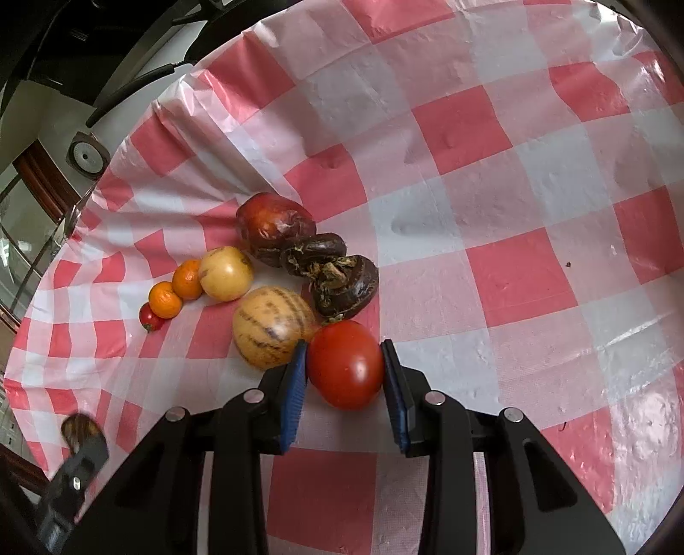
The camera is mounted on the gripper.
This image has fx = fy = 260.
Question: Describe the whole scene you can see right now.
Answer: My gripper's two dark fingers are positioned around a shiny red tomato on a red and white checkered tablecloth. Nearby are a yellowish fruit with dark stripes, several small orange, yellow and red fruits, and some dark, shriveled pieces. Parts of the room show past the edge of the cloth.

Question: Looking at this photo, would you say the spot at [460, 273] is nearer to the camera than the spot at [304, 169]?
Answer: Yes

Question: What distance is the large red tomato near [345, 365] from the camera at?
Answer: 10.0 centimeters, roughly.

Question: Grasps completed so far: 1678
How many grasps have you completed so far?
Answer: 1678 grasps

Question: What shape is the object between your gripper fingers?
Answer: Round, slightly oval

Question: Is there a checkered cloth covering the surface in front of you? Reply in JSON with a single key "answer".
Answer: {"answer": "yes"}

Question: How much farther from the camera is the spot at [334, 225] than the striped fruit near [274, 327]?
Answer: The gap is 7.9 centimeters.

